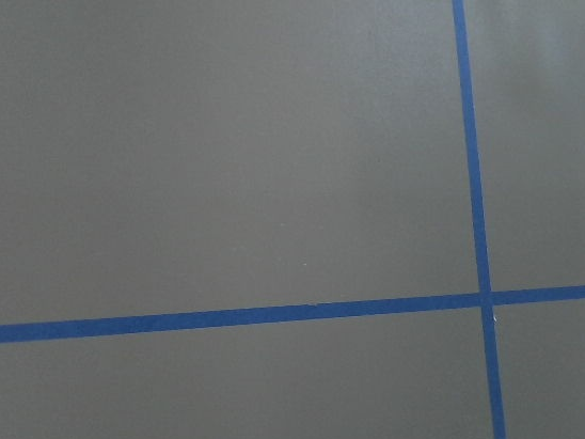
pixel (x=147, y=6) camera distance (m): 0.33
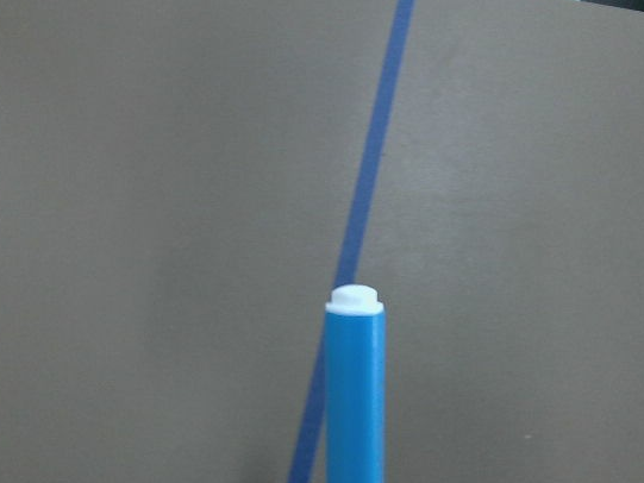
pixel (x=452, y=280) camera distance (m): 0.29
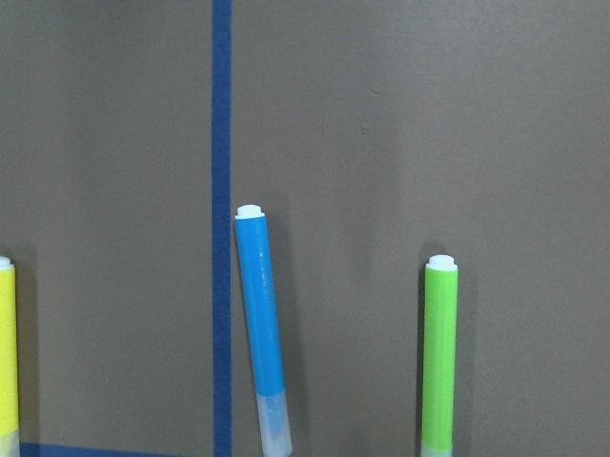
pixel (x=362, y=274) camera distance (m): 0.23
